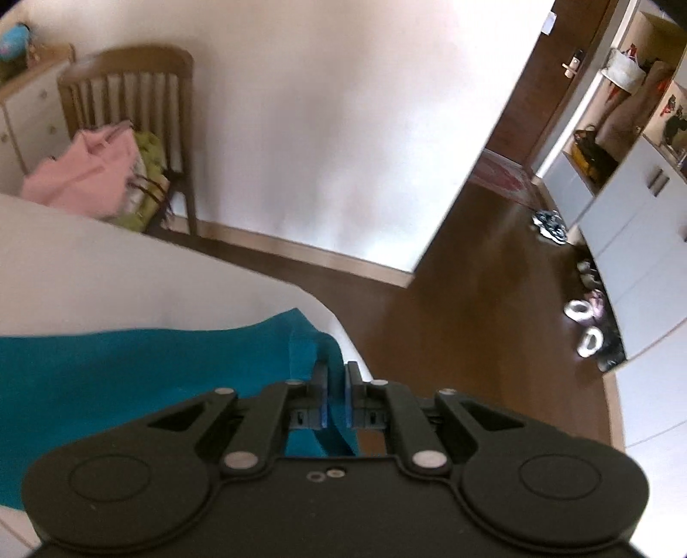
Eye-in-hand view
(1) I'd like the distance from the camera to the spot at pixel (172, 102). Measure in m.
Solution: The camera is separated from the spot at pixel (172, 102) by 0.575 m.
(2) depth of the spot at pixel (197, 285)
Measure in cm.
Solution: The z-distance from the camera to the spot at pixel (197, 285) is 23.4 cm.
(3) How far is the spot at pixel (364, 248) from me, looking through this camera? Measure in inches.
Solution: The camera sees the spot at pixel (364, 248) at a depth of 44.4 in.
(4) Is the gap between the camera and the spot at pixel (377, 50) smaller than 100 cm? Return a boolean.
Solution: True
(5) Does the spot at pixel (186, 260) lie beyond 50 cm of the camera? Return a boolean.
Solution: False
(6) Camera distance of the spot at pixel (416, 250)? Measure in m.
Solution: The estimated depth of the spot at pixel (416, 250) from the camera is 1.112 m.
